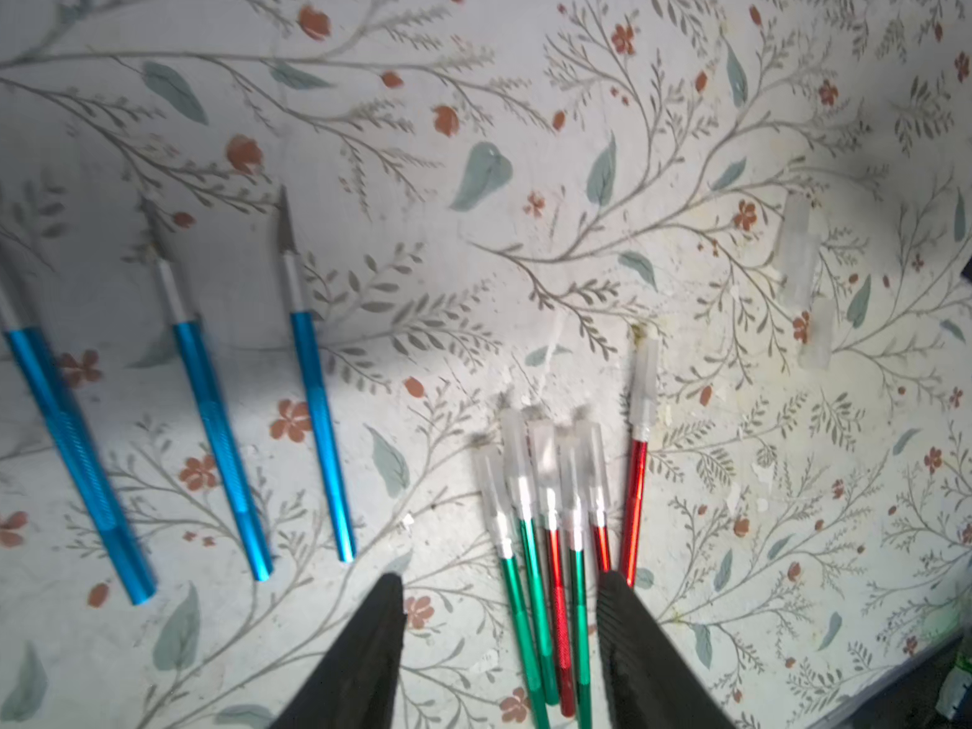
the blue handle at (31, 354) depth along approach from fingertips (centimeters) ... 5.5
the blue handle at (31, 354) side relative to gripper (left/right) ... left
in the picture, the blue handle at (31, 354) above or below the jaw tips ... above
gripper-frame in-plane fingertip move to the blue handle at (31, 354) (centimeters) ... left: 14.6, then up: 2.9
